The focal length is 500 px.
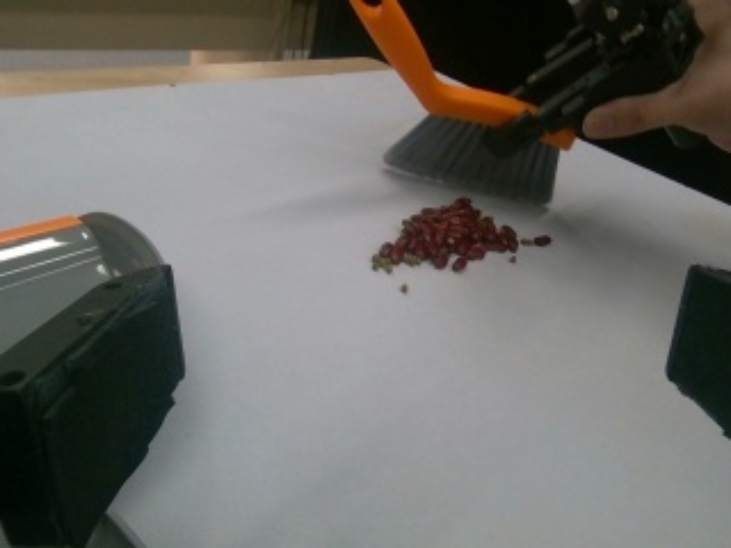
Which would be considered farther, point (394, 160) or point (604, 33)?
point (394, 160)

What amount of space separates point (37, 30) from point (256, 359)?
4.890ft

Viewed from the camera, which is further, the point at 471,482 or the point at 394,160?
the point at 394,160

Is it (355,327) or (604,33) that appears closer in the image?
(355,327)

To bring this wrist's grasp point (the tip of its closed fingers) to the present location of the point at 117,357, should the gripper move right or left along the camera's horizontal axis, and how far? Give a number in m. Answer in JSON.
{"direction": "left", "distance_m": 0.046}

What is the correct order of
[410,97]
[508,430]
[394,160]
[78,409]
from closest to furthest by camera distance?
[78,409] < [508,430] < [394,160] < [410,97]

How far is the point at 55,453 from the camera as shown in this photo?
0.058m

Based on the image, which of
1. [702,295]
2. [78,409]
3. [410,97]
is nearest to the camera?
[78,409]

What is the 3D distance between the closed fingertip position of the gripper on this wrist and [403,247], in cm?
20.1

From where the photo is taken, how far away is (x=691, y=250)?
1.355 feet

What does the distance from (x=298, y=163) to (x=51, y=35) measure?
1.331 metres

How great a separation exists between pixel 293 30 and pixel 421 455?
73.76 inches

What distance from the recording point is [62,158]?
306mm

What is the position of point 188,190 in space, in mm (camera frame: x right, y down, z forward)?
(-110, -52, 311)

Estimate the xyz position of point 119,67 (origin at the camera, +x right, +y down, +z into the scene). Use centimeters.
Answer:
(-23.7, -20.0, 47.8)

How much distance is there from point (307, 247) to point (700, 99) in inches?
9.77

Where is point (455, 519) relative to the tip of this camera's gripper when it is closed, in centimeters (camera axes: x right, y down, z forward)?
(2.1, 8.6, 6.6)

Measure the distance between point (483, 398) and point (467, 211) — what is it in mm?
177

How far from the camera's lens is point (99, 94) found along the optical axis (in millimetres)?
393

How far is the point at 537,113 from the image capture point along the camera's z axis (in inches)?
13.16

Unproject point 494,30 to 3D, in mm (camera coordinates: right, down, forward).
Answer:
(276, -520, 1052)

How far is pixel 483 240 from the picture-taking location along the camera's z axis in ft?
1.115

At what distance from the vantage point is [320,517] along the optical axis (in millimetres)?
167

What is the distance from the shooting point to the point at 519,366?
249 mm

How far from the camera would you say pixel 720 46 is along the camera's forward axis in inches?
11.29

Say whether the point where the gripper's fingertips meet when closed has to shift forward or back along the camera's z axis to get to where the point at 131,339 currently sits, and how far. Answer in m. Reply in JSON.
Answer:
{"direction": "back", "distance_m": 0.037}
